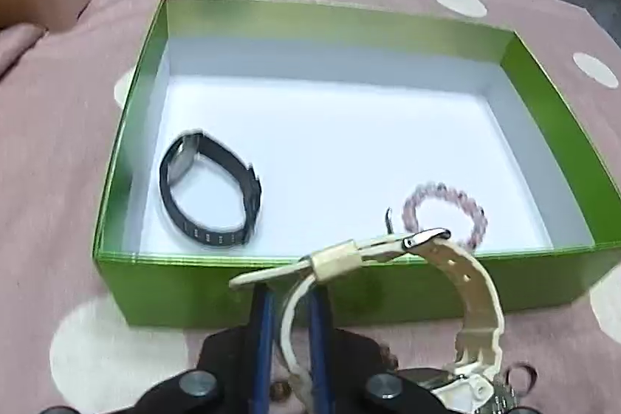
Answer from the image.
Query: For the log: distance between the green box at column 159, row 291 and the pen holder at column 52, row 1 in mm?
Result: about 310 mm
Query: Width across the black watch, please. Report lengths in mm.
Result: about 66 mm
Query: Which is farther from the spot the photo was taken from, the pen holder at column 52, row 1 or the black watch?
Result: the pen holder
